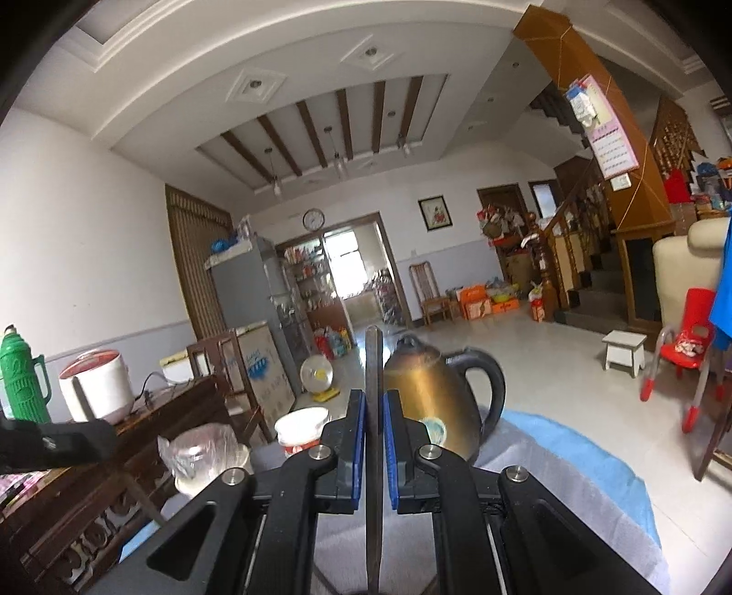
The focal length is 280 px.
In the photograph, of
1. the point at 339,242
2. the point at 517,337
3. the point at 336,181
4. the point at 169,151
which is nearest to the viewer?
the point at 169,151

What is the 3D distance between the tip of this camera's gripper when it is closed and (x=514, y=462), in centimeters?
37.5

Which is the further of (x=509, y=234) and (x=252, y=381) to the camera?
(x=509, y=234)

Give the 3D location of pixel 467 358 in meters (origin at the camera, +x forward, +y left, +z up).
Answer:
(0.415, -0.149, -0.055)

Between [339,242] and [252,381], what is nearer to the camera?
[252,381]

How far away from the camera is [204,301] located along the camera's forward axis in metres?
2.525

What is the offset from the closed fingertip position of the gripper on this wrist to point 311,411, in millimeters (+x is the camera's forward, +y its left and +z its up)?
(432, 126, -150)

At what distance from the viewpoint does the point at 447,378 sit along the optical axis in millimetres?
398

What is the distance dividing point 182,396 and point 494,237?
4.953 meters

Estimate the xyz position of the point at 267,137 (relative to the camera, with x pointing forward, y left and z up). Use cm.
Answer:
(240.1, 111.7, 200.2)

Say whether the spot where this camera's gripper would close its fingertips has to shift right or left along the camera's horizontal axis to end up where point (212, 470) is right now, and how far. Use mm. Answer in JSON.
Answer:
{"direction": "left", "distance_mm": 284}

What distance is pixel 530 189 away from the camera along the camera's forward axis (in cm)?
431.1

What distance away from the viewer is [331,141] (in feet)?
9.722

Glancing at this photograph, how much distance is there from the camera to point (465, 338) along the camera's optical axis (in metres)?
3.239

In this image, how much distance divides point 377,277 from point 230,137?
129.67 inches

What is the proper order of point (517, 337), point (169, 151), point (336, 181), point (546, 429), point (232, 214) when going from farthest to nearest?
point (336, 181) > point (232, 214) > point (517, 337) > point (169, 151) > point (546, 429)

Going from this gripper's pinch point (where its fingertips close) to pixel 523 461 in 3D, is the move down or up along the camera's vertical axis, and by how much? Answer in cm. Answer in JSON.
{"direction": "down", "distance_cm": 18.1}

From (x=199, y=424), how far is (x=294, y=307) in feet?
9.819

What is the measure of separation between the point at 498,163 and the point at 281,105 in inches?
161.50

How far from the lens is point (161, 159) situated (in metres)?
1.749

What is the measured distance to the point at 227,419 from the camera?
883 mm

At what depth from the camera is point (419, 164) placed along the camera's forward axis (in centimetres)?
426.7

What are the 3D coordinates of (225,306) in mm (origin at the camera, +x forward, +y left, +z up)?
(2779, 1583, 179)

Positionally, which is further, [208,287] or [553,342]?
[208,287]

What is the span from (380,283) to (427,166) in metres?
2.254

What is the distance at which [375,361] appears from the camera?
0.412ft

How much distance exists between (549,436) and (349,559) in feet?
1.200
